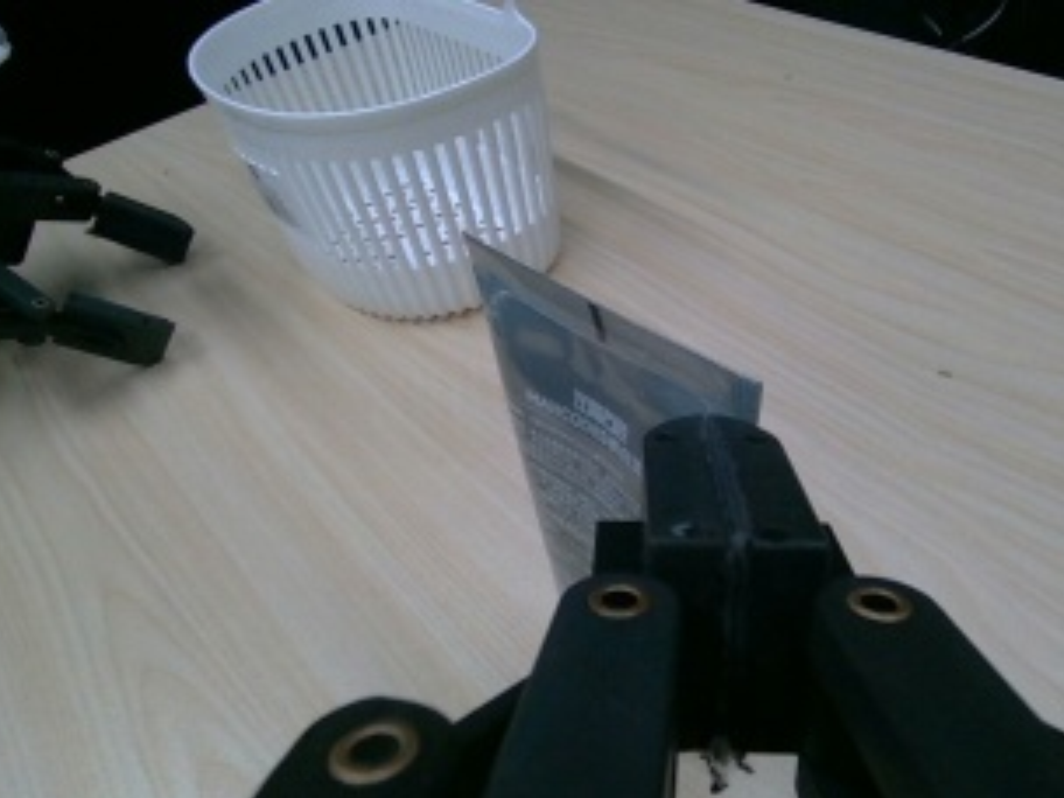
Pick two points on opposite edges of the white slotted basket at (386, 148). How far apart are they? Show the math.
Physical size ≈ 12.2 cm
Edges: (243, 159), (551, 159)
Size in the image = 551 − 243 = 308 px
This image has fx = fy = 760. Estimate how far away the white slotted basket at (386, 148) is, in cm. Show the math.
Distance from the camera = focal length × physical size ÷ size in the image = 760 × 12.2 ÷ 308 = 30.1 cm
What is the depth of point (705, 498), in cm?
8.6
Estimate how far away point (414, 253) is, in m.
0.314
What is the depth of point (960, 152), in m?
0.400
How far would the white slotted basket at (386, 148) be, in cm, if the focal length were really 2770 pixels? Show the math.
Distance from the camera = focal length × physical size ÷ size in the image = 2770 × 12.2 ÷ 308 = 109.7 cm
